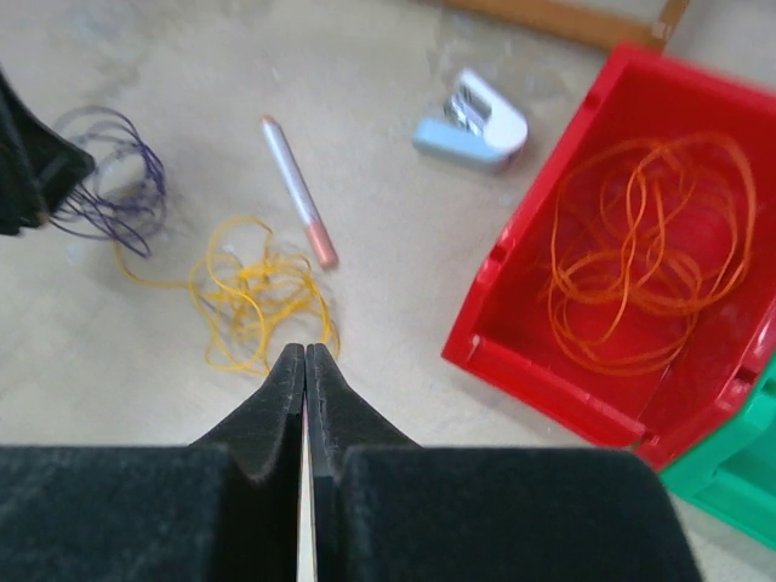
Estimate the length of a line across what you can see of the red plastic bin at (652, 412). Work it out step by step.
True size ≈ 18.0 cm
Edge pixels: (562, 422), (753, 89)
Size in pixels = √((753 - 562)² + (422 - 89)²) = 384 px
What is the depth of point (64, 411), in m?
0.400
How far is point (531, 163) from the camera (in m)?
0.336
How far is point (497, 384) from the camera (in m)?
0.288
